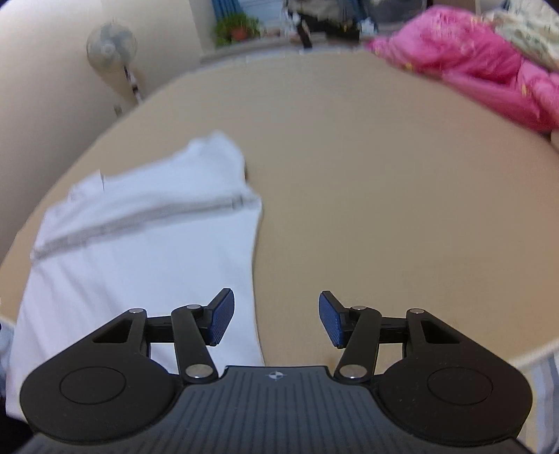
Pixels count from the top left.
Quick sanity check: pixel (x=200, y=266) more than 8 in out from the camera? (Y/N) Y
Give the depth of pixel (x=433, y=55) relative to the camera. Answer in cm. approximately 66.5 cm
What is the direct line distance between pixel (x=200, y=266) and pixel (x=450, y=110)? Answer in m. approximately 0.673 m
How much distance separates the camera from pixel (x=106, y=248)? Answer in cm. approximately 33.2 cm
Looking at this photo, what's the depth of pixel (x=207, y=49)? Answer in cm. approximately 172.1 cm
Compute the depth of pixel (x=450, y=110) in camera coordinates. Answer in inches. approximately 20.2 in
